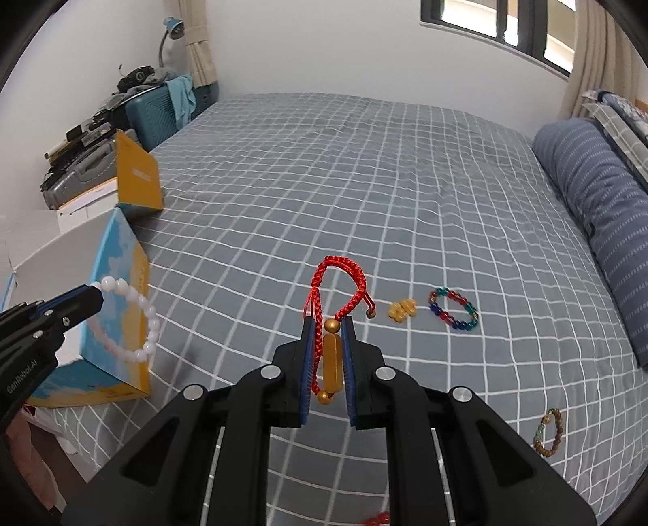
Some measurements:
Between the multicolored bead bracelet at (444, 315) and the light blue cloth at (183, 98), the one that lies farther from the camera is the light blue cloth.
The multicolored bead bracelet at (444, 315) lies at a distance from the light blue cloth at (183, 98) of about 124.8 centimetres.
